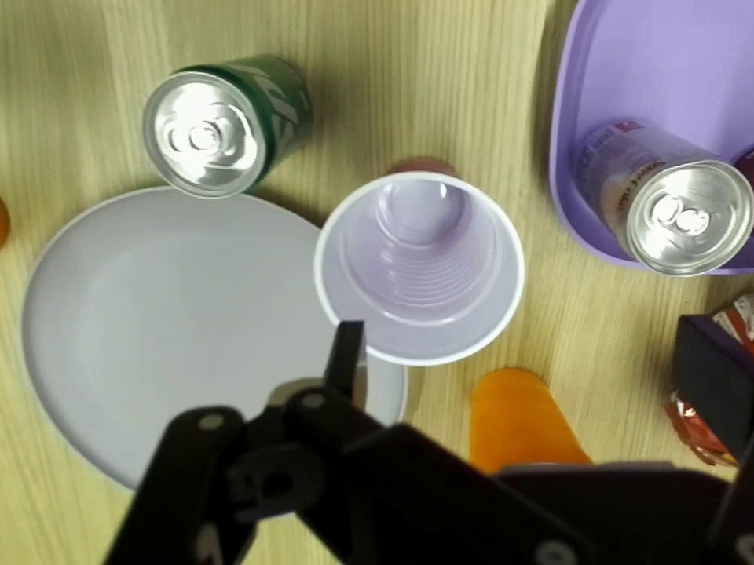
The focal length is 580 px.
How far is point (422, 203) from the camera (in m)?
0.36
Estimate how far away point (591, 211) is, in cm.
35.2
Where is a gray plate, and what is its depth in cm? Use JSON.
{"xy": [175, 322], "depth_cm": 40.0}
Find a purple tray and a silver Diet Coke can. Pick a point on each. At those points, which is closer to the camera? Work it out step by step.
Purple tray: pixel (741, 73), depth ≈ 32.7 cm
Silver Diet Coke can: pixel (667, 195), depth ≈ 25.0 cm
Compare the depths: 25.0 < 32.7
Answer: silver Diet Coke can
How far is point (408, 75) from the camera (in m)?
0.34
